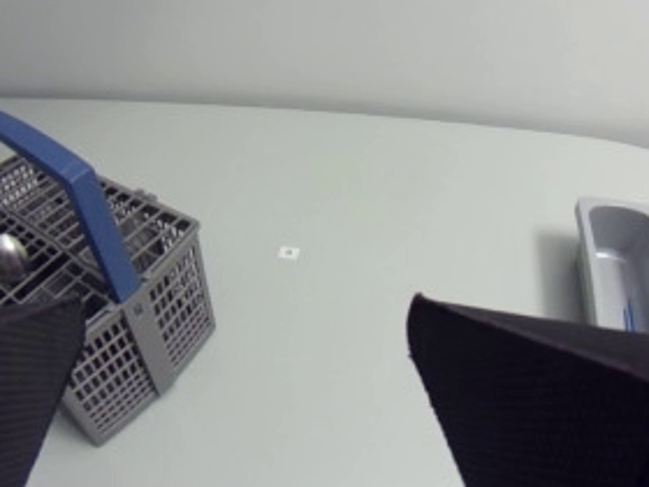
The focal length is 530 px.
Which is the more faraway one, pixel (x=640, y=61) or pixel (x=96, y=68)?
Pixel (x=96, y=68) is further away.

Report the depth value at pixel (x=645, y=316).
41.9 cm.

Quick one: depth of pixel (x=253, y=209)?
Roughly 54.6 cm.

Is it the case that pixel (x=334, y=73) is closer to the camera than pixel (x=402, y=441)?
no

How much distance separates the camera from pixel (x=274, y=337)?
Looks like 42.9 cm.

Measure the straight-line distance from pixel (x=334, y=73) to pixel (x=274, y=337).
Looks like 38.8 cm.

